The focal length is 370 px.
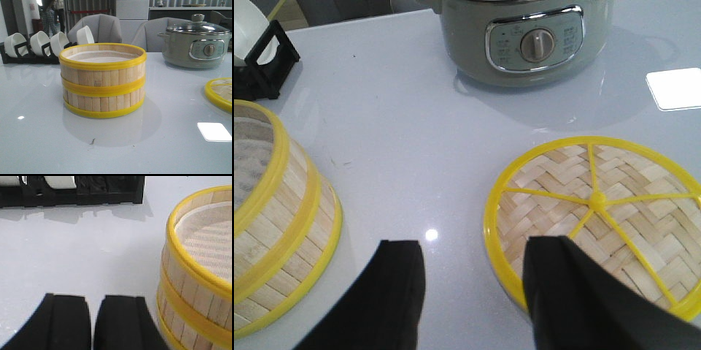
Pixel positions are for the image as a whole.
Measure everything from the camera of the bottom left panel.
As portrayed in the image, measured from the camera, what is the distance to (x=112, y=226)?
63.7cm

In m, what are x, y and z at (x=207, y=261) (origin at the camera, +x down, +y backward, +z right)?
(-0.002, -0.434, 0.103)

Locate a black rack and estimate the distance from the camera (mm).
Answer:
(24, 190), 648 mm

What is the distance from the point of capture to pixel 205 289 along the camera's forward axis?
0.368 metres

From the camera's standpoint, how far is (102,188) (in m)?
0.689

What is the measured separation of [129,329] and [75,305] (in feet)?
0.060

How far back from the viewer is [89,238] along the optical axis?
1.995 feet

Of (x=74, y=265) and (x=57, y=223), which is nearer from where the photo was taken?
(x=74, y=265)

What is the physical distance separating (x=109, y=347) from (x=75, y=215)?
1.896 ft

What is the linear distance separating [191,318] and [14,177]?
40.0cm

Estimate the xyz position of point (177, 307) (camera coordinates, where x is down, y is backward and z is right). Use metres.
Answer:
(0.048, -0.417, 0.067)

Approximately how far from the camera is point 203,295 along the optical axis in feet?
1.226

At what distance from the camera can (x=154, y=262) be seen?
1.877 feet

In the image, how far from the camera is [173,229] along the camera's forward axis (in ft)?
1.371

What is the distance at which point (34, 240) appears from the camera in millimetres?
597

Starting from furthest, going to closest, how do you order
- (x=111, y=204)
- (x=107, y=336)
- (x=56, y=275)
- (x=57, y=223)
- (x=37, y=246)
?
(x=111, y=204)
(x=57, y=223)
(x=37, y=246)
(x=56, y=275)
(x=107, y=336)

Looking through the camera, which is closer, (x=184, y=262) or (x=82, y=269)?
(x=184, y=262)

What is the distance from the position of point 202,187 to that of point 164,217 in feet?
0.472
